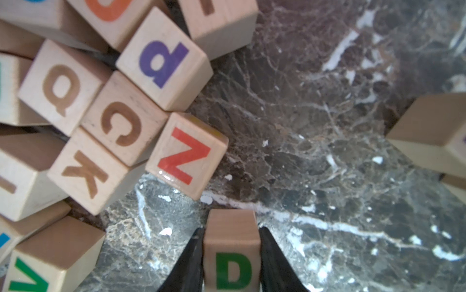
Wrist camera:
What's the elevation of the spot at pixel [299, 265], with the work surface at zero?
0.0 inches

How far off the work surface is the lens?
4.0 inches

